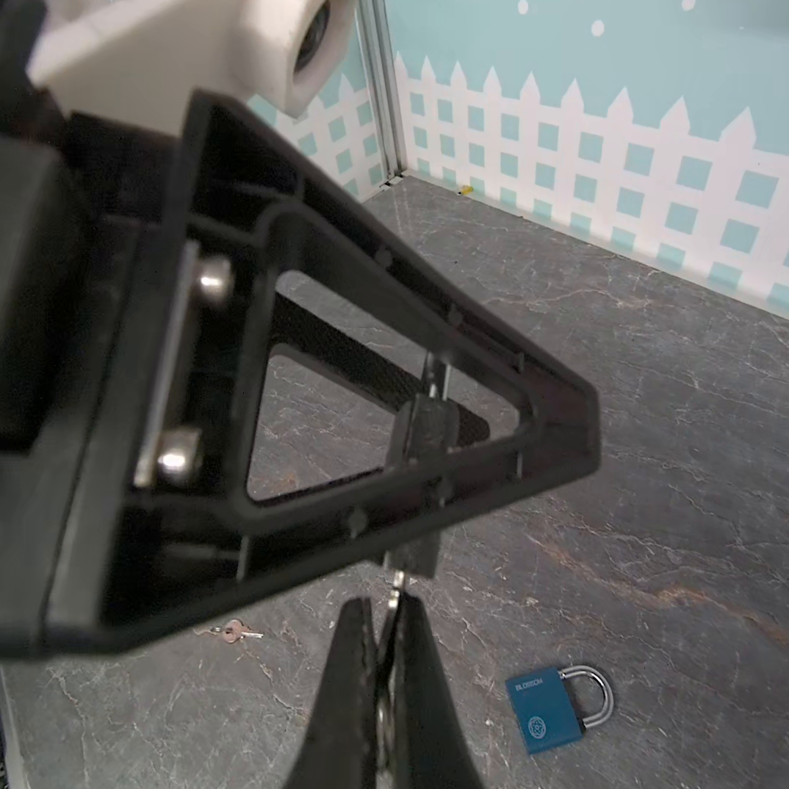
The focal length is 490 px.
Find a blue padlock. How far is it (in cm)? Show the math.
Location: (551, 726)
Endpoints: (516, 718), (611, 688)
Span in the image = √((611 − 516)² + (718 − 688)²) = 100 px
Real span ≈ 6.6 cm
Depth = focal length × real span / span in the image = 490 × 6.6 / 100 = 32.3 cm
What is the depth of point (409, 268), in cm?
8.0
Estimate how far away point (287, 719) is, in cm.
33.9
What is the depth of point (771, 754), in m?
0.285
